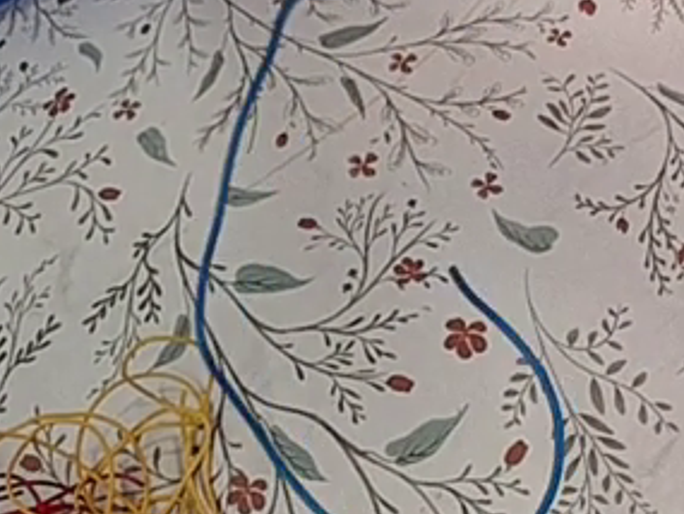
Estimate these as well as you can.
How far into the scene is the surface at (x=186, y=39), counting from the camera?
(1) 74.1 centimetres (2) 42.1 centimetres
2

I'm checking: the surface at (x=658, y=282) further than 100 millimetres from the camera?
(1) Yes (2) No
1

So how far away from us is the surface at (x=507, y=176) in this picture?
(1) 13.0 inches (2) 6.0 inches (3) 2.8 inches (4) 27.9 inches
1

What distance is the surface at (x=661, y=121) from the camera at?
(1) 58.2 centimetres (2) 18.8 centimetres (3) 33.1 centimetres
3

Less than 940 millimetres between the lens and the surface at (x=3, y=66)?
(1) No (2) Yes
2

